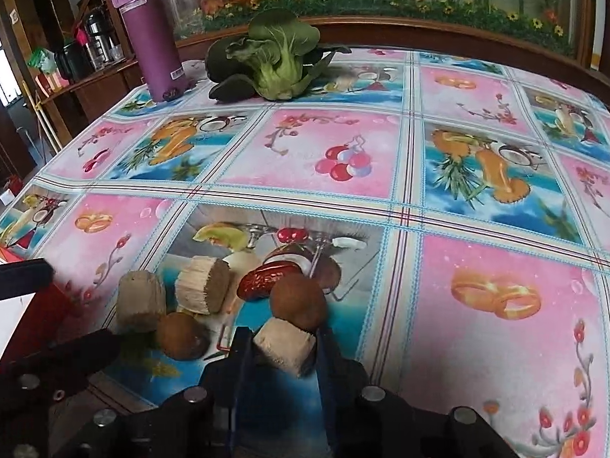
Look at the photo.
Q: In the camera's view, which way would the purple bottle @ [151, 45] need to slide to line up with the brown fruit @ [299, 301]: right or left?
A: Right
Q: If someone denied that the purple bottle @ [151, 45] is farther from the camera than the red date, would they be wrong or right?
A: Wrong
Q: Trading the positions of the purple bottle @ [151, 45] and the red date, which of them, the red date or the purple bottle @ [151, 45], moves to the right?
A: The purple bottle
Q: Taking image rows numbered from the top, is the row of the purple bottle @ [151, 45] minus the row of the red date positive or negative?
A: Negative
